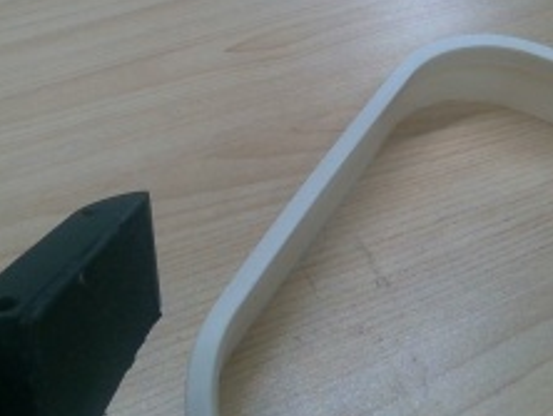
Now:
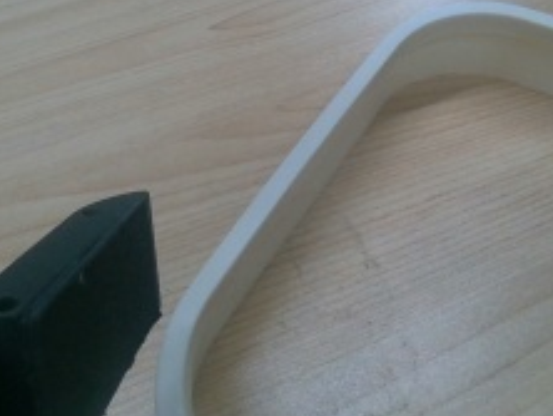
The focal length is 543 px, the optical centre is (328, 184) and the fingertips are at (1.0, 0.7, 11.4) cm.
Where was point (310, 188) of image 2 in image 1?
[325, 208]
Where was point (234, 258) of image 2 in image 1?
[259, 275]
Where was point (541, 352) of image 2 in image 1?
[544, 369]
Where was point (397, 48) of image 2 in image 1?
[411, 75]
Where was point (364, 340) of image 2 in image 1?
[377, 355]
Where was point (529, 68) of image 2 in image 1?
[532, 97]
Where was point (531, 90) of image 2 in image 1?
[534, 118]
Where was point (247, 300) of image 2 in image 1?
[265, 314]
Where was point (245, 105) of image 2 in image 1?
[261, 126]
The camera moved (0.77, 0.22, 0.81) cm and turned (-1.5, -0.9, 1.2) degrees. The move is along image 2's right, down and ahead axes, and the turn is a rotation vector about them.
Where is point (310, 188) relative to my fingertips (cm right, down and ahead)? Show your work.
Match in image 1: (325, 208)
Lens distortion: small
With the camera's turn undone = (325, 208) rotated by (1.5, 0.9, -1.2) degrees = (334, 194)
Shift in x = 334 − 310 = 24 px
Pixels from centre = 334 − 328 = 6 px
Depth = (focal length × move right − pixels from centre × move ahead) / shift = (543 × 0.77 − 6 × 0.81) / 24 = (418.11 − 4.86) / 24 = 413.25 / 24 = 17.2 cm
Right of the camera = (x − centre x) × depth / focal length = (310 − 328) × 17.2 / 543 = -0.6 cm
Down from the camera = (y − centre y) × depth / focal length = (188 − 184) × 17.2 / 543 = 0.1 cm
Offset = (right, down, depth) − fingertips = (-0.6, 0.1, 17.2) − (1.0, 0.7, 11.4) = (-1.6, -0.6, 5.8) cm
Between the fingers? no
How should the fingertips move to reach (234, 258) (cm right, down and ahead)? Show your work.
Match in image 1: (259, 275)
Lens distortion: small
With the camera's turn undone = (259, 275) rotated by (1.5, 0.9, -1.2) degrees = (270, 262)
Shift in x = 270 − 234 = 36 px
Pixels from centre = 270 − 328 = -58 px
Depth = (focal length × move right − pixels from centre × move ahead) / shift = (543 × 0.77 − (-58) × 0.81) / 36 = (418.11 − (-46.98)) / 36 = 465.09 / 36 = 12.9 cm
Right of the camera = (x − centre x) × depth / focal length = (234 − 328) × 12.9 / 543 = -2.2 cm
Down from the camera = (y − centre y) × depth / focal length = (258 − 184) × 12.9 / 543 = 1.8 cm
Offset = (right, down, depth) − fingertips = (-2.2, 1.8, 12.9) − (1.0, 0.7, 11.4) = (-3.2, 1.1, 1.5) cm
Between the fingers? maybe
